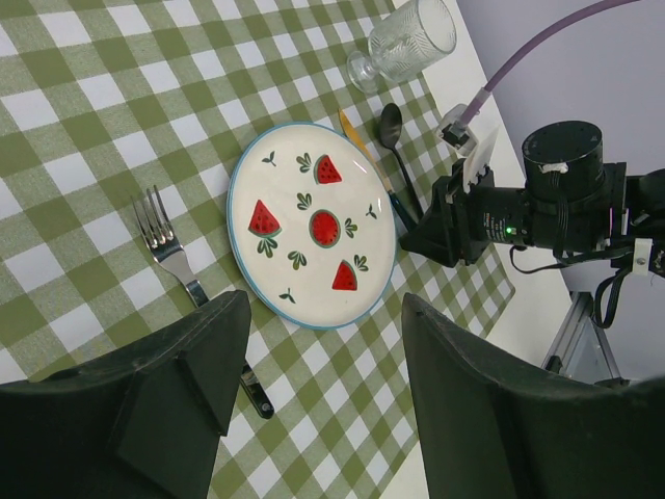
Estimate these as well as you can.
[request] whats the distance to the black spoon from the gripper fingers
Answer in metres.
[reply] about 0.40 m
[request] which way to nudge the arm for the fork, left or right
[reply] left
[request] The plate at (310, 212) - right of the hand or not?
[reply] no
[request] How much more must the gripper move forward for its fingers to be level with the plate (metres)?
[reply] about 0.21 m
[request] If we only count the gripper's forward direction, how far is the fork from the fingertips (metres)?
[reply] about 0.12 m
